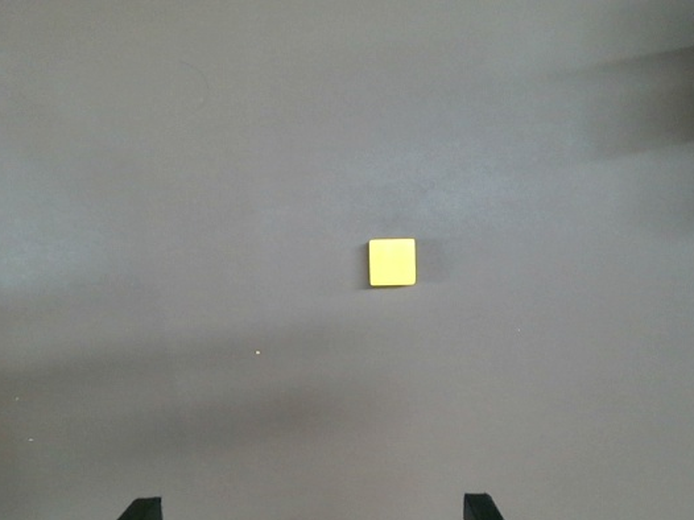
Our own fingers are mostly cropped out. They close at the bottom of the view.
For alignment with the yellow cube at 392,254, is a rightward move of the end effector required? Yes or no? Yes.
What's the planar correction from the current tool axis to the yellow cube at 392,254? Right 6.3 cm, up 8.4 cm.
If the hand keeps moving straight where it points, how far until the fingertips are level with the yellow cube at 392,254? 40.5 cm.
